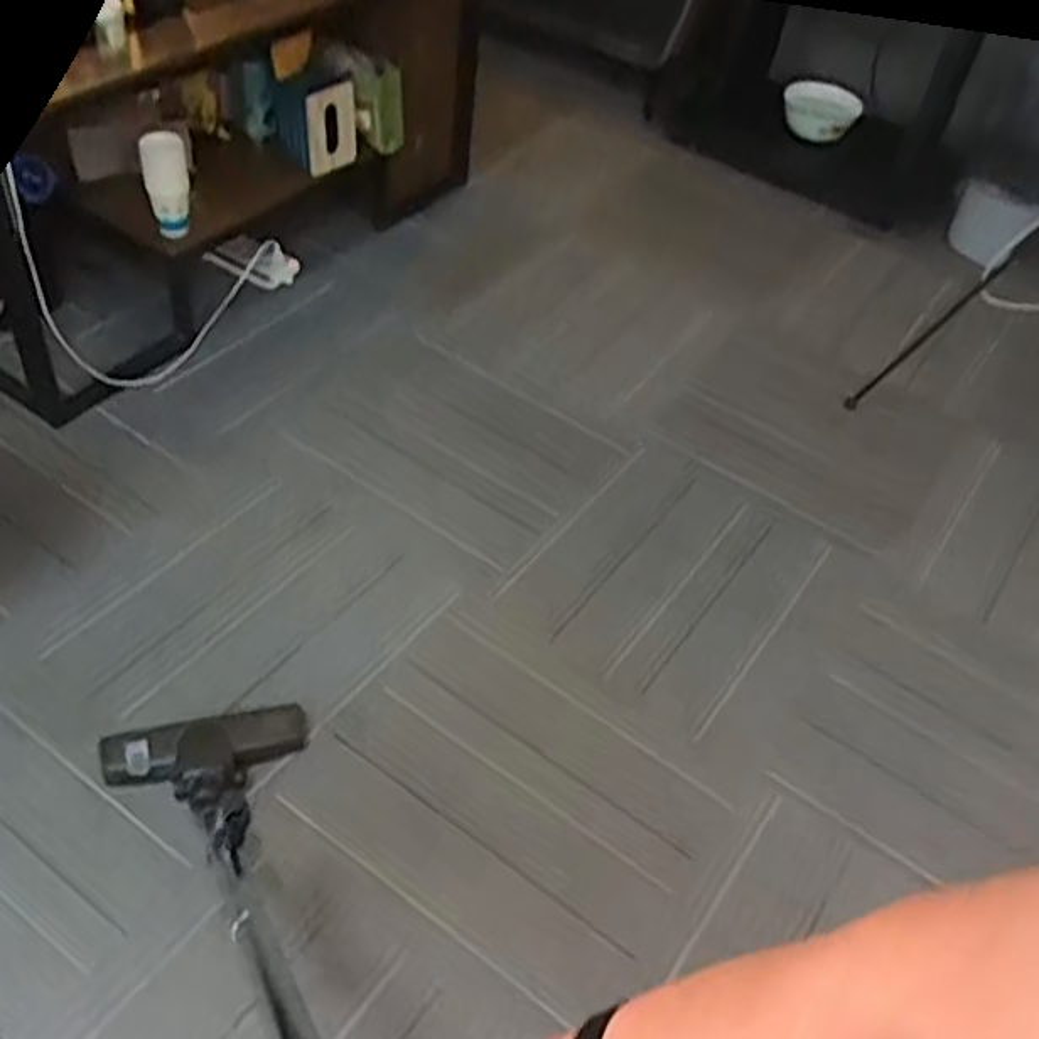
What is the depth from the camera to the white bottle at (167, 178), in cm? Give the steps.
Opposite edges: (160, 129), (175, 240)
Actual size parallel to the image plane ≈ 18.6 cm
Size in the image = sqrt((175 - 160)^2 + (240 - 129)^2) = 112 px
Focal length ≈ 1040 px
Depth = focal length * actual size / size in the image = 1040 * 18.6 / 112 = 172.7 cm
